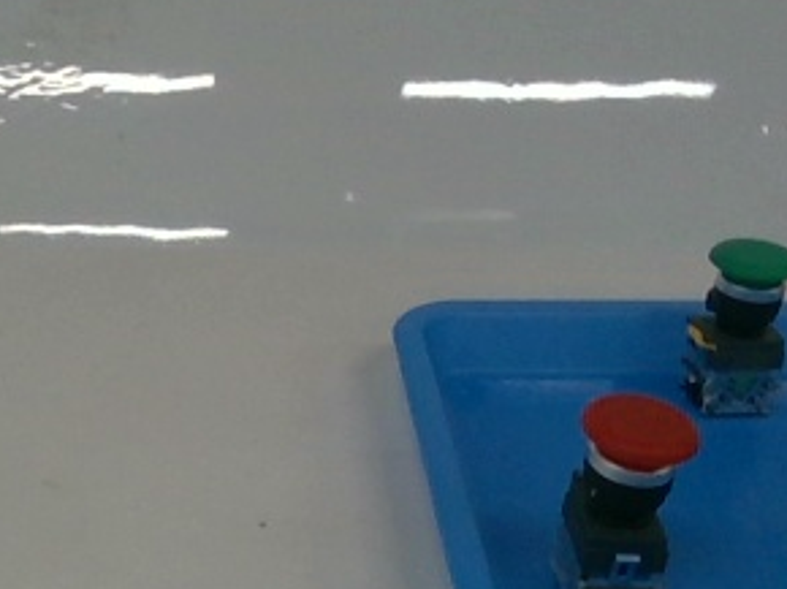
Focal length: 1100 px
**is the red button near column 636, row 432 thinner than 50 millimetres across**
Yes

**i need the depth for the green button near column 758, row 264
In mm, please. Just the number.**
477

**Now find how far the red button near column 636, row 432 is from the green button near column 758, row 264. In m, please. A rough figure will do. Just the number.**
0.16

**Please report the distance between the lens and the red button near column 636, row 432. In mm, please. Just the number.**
359

